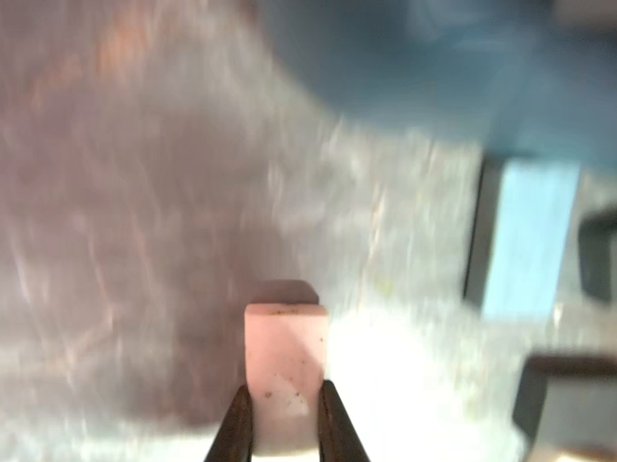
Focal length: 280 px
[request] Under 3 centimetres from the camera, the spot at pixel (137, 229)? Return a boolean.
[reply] false
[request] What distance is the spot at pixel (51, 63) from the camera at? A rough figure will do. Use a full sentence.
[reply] The spot at pixel (51, 63) lies at roughly 7 centimetres from the camera.
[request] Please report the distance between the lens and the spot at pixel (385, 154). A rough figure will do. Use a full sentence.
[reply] The scene depth at the spot at pixel (385, 154) is 9 centimetres.
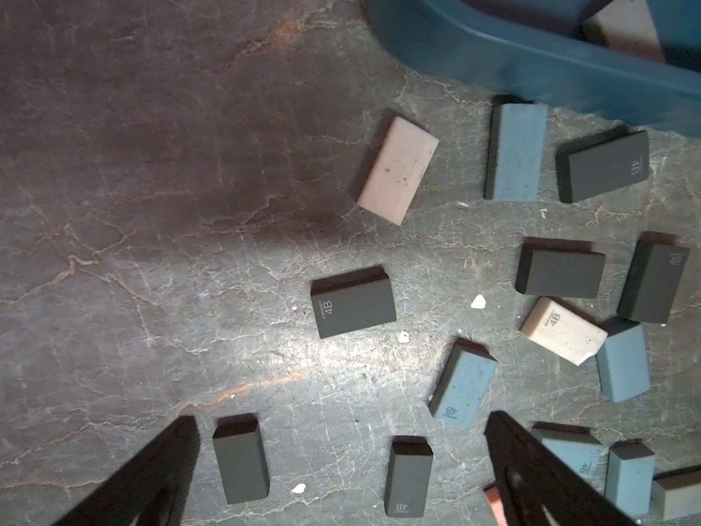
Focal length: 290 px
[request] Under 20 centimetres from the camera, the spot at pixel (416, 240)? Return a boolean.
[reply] true
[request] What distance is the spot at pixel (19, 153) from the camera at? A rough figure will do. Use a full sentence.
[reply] The spot at pixel (19, 153) lies at roughly 14 centimetres from the camera.
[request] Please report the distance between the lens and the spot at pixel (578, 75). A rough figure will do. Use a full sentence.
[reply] The scene depth at the spot at pixel (578, 75) is 10 centimetres.
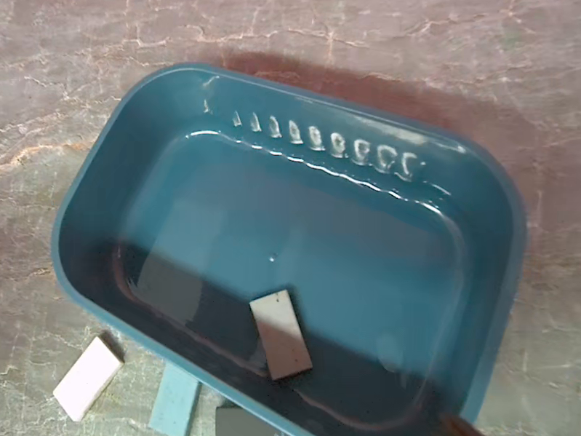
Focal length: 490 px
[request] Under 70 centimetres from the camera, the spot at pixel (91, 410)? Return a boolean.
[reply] true
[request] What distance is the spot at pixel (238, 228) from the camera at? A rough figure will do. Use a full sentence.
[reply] The spot at pixel (238, 228) lies at roughly 34 centimetres from the camera.
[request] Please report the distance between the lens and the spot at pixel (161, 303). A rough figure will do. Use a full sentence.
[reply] The scene depth at the spot at pixel (161, 303) is 33 centimetres.
